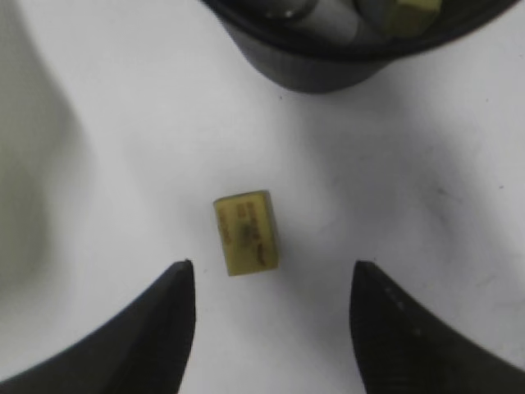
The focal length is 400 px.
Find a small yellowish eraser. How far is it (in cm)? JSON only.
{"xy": [244, 215], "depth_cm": 16.6}
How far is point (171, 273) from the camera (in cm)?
10.7
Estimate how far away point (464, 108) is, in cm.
16.5
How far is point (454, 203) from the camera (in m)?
0.170
